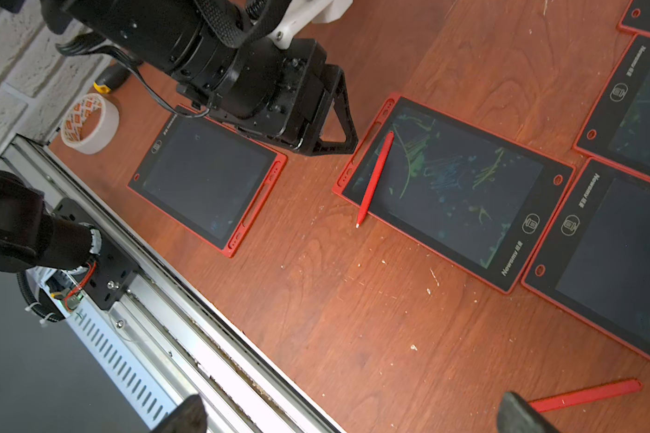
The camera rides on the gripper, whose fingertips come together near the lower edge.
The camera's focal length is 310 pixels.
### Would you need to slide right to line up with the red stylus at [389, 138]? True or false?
True.

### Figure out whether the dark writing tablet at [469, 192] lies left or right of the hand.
Right.

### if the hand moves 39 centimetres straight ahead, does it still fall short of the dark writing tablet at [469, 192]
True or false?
False.

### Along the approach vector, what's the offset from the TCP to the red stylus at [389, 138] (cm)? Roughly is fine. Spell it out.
Thirty-two centimetres.

